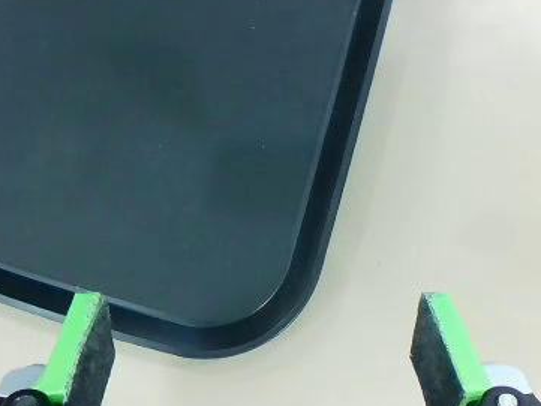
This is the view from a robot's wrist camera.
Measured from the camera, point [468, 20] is 300 mm away.
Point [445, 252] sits 300 mm from the camera.
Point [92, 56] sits 268 mm from the camera.
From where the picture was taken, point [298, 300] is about 270 mm away.
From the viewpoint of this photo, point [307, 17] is 282 mm away.
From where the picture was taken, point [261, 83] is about 280 mm away.
